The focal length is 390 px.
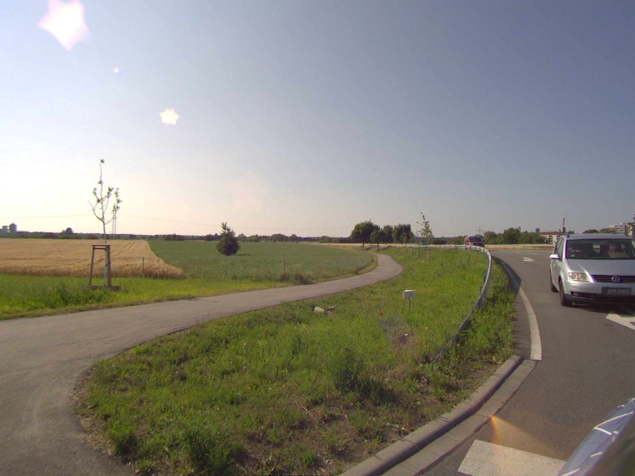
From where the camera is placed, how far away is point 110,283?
54.9 ft

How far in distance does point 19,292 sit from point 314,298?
960 centimetres

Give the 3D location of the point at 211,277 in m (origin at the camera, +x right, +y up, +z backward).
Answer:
(-5.81, -2.08, -21.20)

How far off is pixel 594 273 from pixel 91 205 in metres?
16.5

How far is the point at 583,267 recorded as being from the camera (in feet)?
29.2

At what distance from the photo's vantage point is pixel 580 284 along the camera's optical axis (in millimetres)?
8763

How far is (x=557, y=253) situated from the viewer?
33.1 ft

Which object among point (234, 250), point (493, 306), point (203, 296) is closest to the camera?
point (493, 306)

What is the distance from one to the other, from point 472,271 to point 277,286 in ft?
28.4

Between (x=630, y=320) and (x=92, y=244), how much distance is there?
16.2m

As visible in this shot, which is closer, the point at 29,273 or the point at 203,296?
the point at 203,296

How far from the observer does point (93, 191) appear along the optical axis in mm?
14921

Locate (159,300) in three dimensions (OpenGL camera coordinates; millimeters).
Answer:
(-4924, -1882, -11980)

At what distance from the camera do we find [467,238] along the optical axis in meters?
42.5

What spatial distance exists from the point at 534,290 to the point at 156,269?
17.7 m

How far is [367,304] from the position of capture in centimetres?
1305

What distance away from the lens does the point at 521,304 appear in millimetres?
9361

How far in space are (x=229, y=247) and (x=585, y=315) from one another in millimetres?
73457

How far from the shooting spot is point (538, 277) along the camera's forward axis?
1541cm

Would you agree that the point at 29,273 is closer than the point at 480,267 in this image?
No

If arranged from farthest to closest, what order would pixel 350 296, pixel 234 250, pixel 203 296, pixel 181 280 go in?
pixel 234 250 > pixel 181 280 > pixel 350 296 > pixel 203 296

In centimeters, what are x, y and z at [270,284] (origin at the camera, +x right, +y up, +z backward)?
(-231, -216, -1883)

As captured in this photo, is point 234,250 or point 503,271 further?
point 234,250
